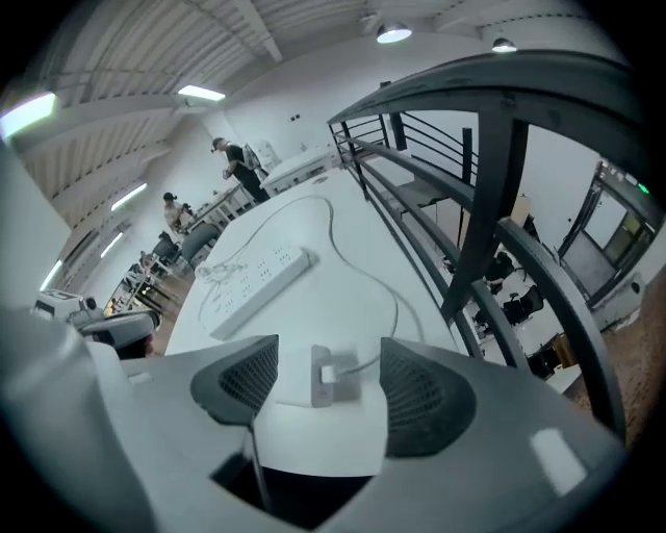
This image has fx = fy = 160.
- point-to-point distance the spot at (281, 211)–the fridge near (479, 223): can't see any fridge
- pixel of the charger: (309, 377)
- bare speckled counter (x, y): not visible
